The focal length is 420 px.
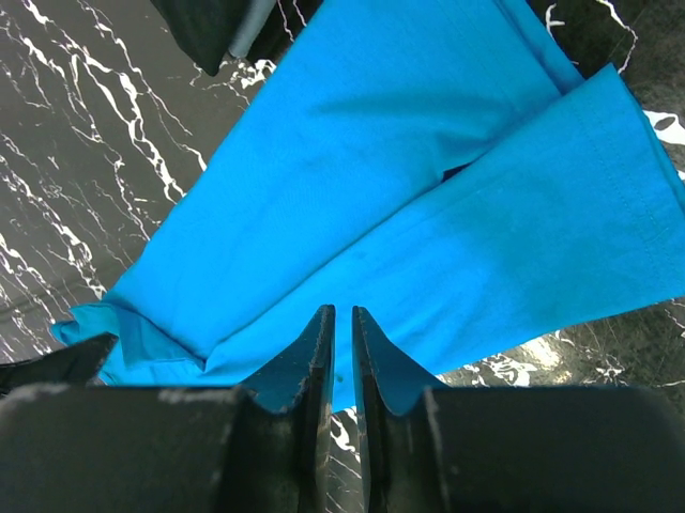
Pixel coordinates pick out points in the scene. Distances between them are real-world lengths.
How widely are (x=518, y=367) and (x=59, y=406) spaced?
0.27 metres

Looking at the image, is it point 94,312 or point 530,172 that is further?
point 94,312

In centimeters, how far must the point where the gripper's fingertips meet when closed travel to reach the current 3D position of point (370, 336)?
4.0

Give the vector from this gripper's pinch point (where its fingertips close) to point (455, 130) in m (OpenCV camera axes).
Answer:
(0.058, -0.087, 0.067)

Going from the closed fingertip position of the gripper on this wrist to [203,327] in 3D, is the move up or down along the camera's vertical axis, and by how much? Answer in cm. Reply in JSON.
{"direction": "down", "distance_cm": 4.4}

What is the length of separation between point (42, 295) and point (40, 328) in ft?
0.27

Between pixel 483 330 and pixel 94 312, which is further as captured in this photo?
pixel 94 312

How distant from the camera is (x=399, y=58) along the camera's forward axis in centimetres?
21.7

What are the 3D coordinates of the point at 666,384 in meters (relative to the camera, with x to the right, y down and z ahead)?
(0.171, 0.066, 0.222)

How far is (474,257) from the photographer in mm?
240

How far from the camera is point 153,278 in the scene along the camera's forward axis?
40.2 cm

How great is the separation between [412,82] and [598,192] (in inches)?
4.21

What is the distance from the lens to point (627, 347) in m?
0.22

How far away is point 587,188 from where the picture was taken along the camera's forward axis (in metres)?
0.20

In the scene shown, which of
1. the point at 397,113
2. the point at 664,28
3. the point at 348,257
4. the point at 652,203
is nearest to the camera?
the point at 664,28

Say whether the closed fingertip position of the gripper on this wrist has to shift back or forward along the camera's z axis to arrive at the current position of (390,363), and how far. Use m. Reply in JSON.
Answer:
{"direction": "back", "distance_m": 0.057}

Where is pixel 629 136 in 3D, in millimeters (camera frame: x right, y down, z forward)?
(123, -54, 180)

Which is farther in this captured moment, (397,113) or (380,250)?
(380,250)

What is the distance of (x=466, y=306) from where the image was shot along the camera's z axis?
25.5 cm

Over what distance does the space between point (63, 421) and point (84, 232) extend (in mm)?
488

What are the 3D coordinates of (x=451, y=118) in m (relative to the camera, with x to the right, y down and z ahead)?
(0.054, -0.074, 0.216)

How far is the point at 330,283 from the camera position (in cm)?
29.9

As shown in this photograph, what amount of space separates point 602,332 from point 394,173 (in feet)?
0.47

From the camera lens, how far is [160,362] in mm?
435

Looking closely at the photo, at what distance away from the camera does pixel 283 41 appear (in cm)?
24.8

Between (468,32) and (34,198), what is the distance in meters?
0.49

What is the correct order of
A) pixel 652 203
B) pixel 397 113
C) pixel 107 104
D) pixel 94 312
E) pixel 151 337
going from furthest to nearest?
pixel 94 312, pixel 151 337, pixel 107 104, pixel 397 113, pixel 652 203
